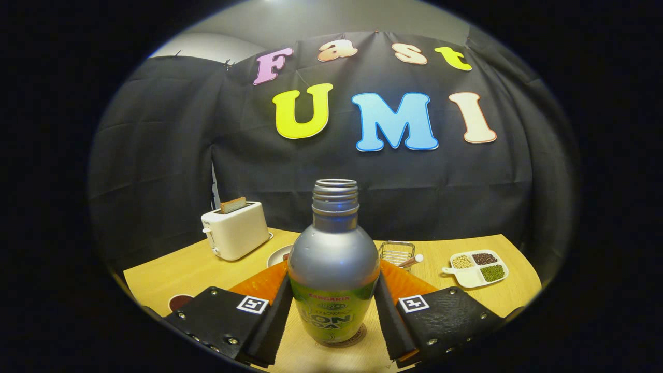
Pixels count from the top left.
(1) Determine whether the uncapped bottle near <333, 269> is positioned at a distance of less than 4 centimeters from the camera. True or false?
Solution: false
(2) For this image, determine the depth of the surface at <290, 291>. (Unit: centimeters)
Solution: 10.6 centimeters or so.
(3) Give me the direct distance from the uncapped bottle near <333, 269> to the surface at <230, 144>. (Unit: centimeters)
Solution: Estimated: 108.3 centimeters.
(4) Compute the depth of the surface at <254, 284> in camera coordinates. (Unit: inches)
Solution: The camera is 3.6 inches from the surface at <254, 284>.
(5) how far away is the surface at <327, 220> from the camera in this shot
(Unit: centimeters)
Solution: The surface at <327, 220> sits about 9.6 centimeters away.
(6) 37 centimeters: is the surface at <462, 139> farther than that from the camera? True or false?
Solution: true
